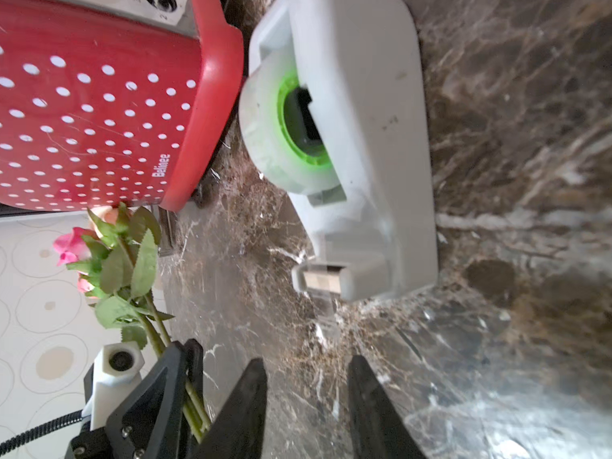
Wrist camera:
camera image wise should i go up or down to be aiming at the tape seen at column 372, row 144
a) up b) down
a

Is the tape seen at column 372, row 144 to your left, gripper-wise?
a) No b) Yes
a

How far past the fingertips, in the pointing direction, is the tape seen at column 372, row 144?
a) 13.1 centimetres b) 1.3 centimetres c) 2.8 centimetres d) 6.1 centimetres
c

